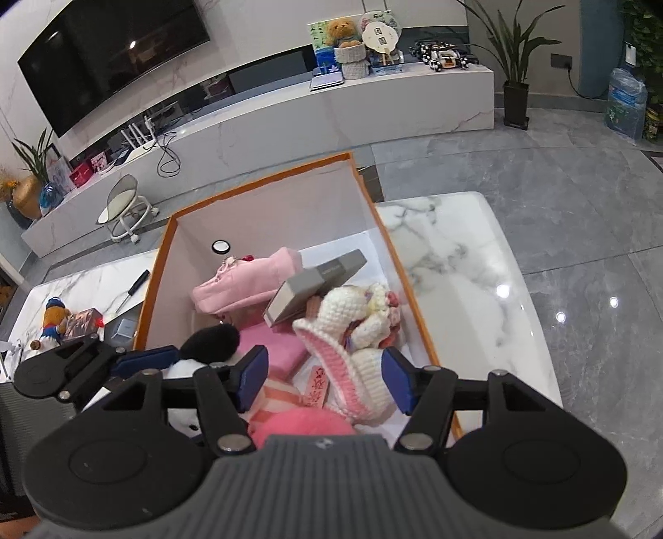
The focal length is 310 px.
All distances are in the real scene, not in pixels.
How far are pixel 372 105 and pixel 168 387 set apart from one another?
4.537ft

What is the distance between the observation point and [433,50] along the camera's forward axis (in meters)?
1.074

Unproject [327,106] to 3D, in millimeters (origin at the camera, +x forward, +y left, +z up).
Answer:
(1203, -3, 750)

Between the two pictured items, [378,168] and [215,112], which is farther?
[215,112]

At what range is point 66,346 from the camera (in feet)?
0.543

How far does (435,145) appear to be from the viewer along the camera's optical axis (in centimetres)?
122.1

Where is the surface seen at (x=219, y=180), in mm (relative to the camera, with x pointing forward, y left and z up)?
(1484, 549, 512)

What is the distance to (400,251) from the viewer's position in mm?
364

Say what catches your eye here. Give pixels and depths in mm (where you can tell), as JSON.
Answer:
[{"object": "grey box", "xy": [314, 285], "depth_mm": 247}, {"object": "patterned card box", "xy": [83, 324], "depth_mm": 404}, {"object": "small doll", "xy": [54, 319]}, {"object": "crocheted bunny", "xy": [356, 327], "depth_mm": 239}, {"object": "pink fluffy toy", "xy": [298, 422], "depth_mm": 192}, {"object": "orange-rimmed box", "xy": [265, 180], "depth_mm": 316}]

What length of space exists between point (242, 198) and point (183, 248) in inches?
3.53

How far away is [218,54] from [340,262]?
153.2cm

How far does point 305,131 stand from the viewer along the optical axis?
51.07 inches

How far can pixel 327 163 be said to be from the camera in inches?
12.26

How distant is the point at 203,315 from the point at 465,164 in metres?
1.156

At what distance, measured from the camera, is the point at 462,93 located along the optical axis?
1.104 meters

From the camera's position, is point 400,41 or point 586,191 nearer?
point 586,191

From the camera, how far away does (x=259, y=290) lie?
28.6 cm

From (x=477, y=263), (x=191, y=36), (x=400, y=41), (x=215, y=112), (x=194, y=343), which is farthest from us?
(x=215, y=112)
